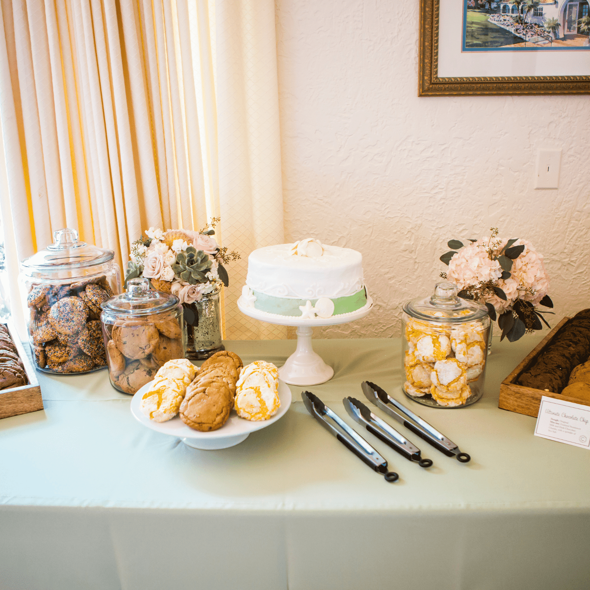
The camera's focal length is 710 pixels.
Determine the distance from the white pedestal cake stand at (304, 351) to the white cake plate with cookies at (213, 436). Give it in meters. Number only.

0.36

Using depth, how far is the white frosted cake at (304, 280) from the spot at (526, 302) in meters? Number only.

0.47

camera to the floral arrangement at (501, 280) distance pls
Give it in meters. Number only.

1.40

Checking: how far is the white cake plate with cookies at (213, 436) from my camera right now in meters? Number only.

1.14

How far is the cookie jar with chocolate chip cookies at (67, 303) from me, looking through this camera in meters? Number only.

1.43

